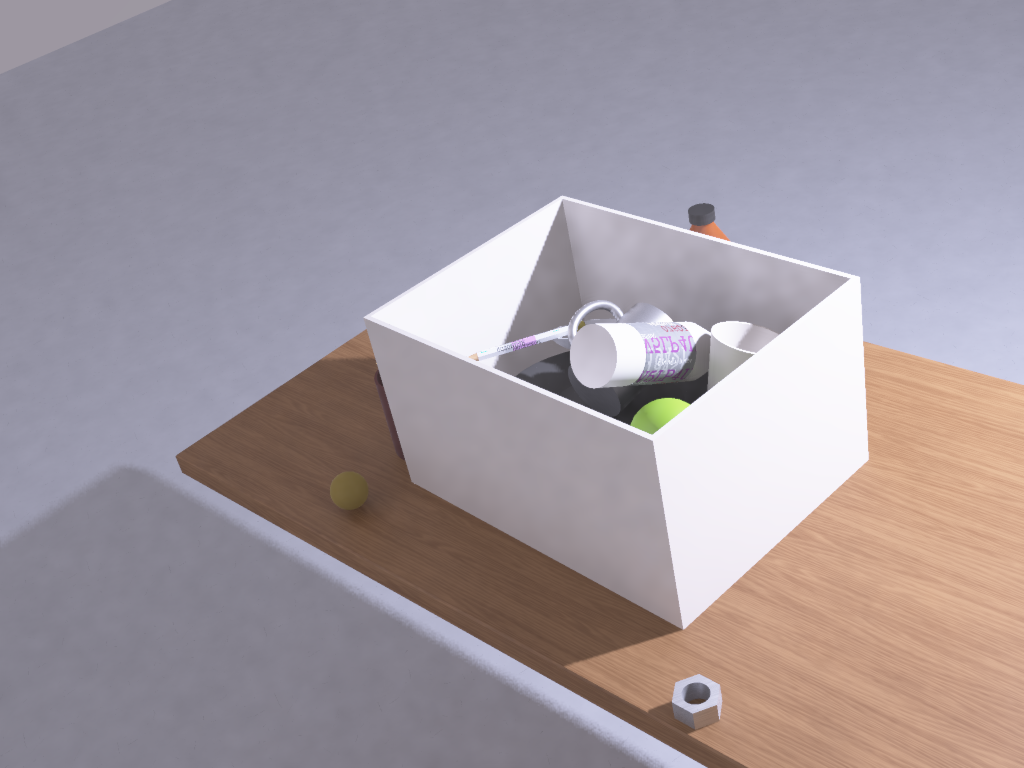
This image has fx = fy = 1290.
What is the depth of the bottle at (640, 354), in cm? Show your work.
Real size: about 5.7 cm
Opposite edges: (639, 323), (641, 384)
Apparent size = sqrt((641 - 639)^2 + (384 - 323)^2) = 61 px
Distance from the camera = focal length * real size / apparent size = 1290 * 5.7 / 61 = 120.5 cm
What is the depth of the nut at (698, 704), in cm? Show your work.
Real size: about 4.3 cm
Opposite edges: (689, 677), (705, 725)
Apparent size = sqrt((705 - 689)^2 + (725 - 677)^2) = 51 px
Distance from the camera = focal length * real size / apparent size = 1290 * 4.3 / 51 = 108.8 cm
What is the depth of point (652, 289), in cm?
145.5
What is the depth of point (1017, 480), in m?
1.278
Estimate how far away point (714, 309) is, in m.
1.395
